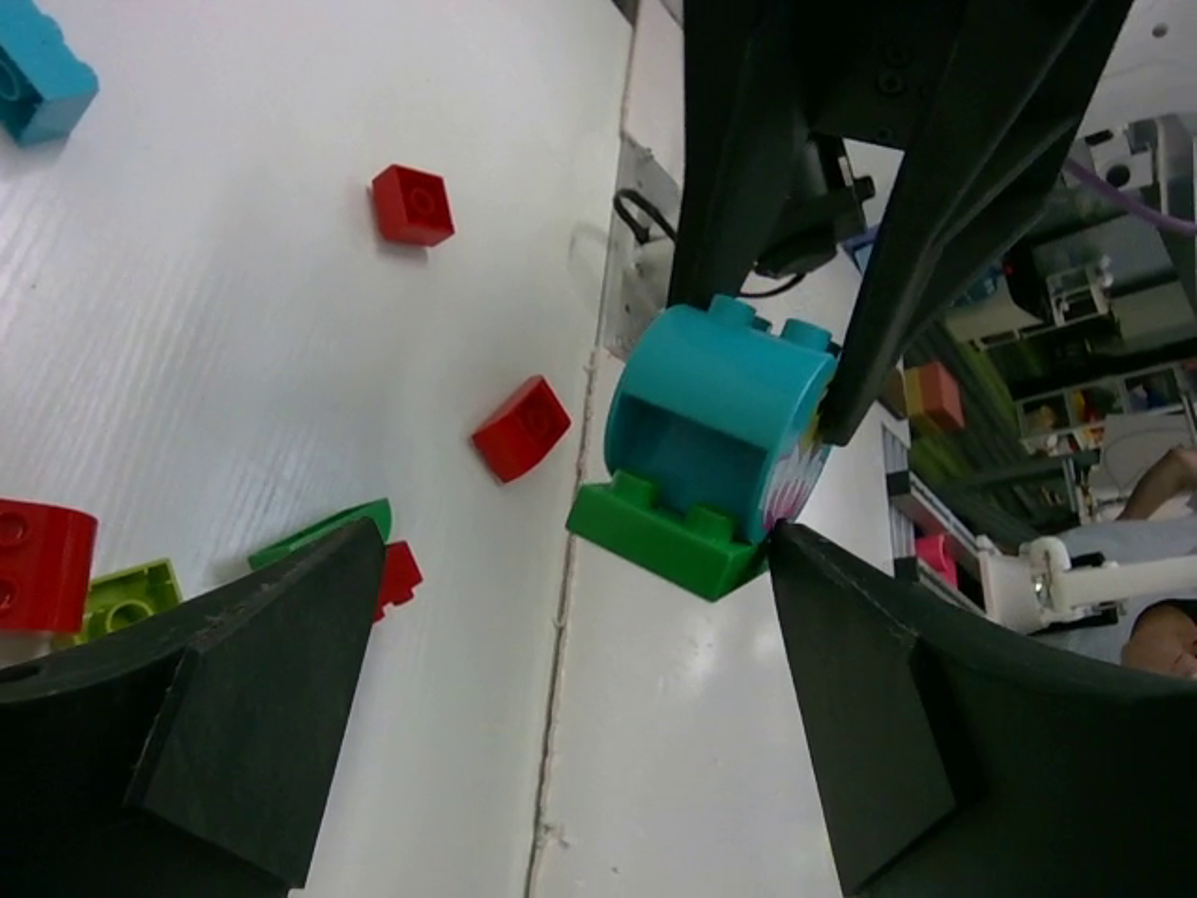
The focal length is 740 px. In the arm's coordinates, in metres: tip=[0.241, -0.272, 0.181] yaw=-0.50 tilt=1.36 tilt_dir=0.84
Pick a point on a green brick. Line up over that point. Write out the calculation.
Green brick: pixel (666, 534)
Where the gripper would land: (572, 541)
Offset right in the picture ~ -0.003 m
Offset up in the picture ~ -0.004 m
Picture right, in the arm's axes = (cos(yaw), sin(yaw)) = (cos(-0.50), sin(-0.50)) = (0.878, -0.479)
Picture up, in the arm's axes = (-sin(yaw), cos(yaw)) = (0.479, 0.878)
Move = offset right * picture right + offset up * picture up = -0.003 * (0.878, -0.479) + (-0.004) * (0.479, 0.878) = (-0.005, -0.002) m
Goal = tip + move = (0.241, -0.272) + (-0.005, -0.002) = (0.236, -0.274) m
Length of the move = sqrt((-0.005)**2 + (-0.002)**2) = 0.005 m
Already lined up (within 0.02 m)? 0.005 < 0.02, so yes
